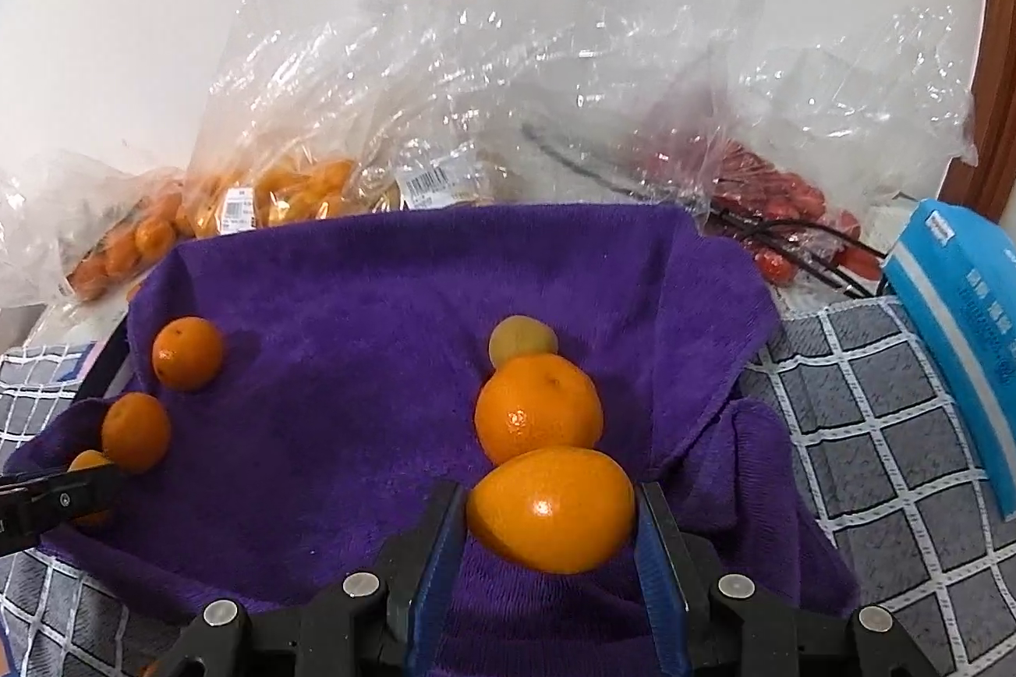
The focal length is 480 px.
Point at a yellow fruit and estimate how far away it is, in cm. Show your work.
Location: (520, 336)
Edges: (488, 347), (552, 329)
Size in the image = √((552 − 488)² + (347 − 329)²) = 66 px
Real size ≈ 2.7 cm
Depth = focal length × real size ÷ size in the image = 480 × 2.7 ÷ 66 = 19.6 cm
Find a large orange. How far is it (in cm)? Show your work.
Location: (537, 402)
Edges: (474, 416), (596, 394)
Size in the image = √((596 − 474)² + (416 − 394)²) = 124 px
Real size ≈ 4.1 cm
Depth = focal length × real size ÷ size in the image = 480 × 4.1 ÷ 124 = 15.9 cm
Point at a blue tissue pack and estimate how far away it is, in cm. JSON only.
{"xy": [936, 258], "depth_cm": 17.6}
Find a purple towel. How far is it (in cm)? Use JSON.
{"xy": [355, 329], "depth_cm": 22.7}
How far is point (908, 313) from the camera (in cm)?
20.2
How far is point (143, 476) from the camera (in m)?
0.17
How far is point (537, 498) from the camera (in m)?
0.10
